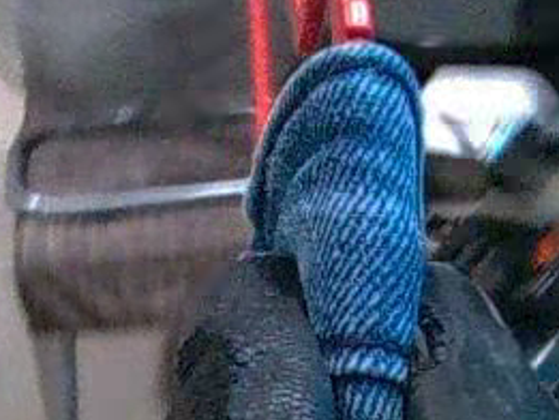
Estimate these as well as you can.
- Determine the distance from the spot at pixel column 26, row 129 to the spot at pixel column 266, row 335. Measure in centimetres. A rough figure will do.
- 113 centimetres.
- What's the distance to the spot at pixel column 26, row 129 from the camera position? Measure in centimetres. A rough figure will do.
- 115 centimetres.
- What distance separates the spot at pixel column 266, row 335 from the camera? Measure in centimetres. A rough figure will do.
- 7 centimetres.
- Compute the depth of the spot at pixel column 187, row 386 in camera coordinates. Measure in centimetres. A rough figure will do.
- 7 centimetres.
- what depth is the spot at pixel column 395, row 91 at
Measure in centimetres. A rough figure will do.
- 8 centimetres.
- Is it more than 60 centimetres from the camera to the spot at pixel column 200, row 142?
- Yes.
